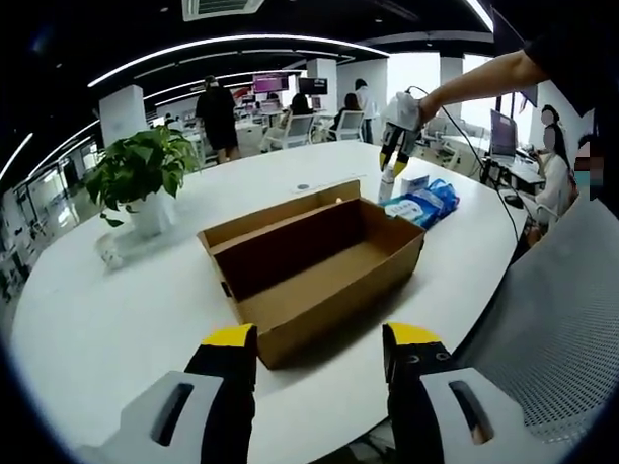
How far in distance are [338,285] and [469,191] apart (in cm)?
67.1

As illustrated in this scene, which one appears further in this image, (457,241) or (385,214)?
(457,241)

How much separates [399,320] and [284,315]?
0.17m

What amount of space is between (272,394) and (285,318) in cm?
11.7

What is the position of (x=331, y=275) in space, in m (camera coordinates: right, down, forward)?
(0.038, 0.074, 0.364)

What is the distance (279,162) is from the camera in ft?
3.14

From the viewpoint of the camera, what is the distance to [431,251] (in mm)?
394

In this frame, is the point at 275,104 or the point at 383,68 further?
the point at 383,68

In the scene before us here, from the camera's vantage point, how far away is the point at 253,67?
5.08m

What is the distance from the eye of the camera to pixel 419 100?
34.3cm

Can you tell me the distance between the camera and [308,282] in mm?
355

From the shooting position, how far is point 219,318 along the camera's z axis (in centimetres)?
29.9

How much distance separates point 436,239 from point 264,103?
143.89 inches

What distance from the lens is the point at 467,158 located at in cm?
240.0

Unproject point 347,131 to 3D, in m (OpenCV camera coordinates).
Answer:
(0.558, -1.504, 2.912)

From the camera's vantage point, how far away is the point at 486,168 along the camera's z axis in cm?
77.6

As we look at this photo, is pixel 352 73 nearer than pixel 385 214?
No

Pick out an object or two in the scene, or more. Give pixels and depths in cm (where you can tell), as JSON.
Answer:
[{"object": "brown cardboard shoe box", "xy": [317, 261], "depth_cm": 39.3}, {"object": "potted plant", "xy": [142, 177], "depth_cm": 39.0}, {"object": "grey mesh chair", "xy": [567, 316]}, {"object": "small white box", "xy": [414, 183], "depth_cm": 55.9}, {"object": "white round table", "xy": [111, 324]}, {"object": "blue pack", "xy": [422, 202], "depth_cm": 49.7}]
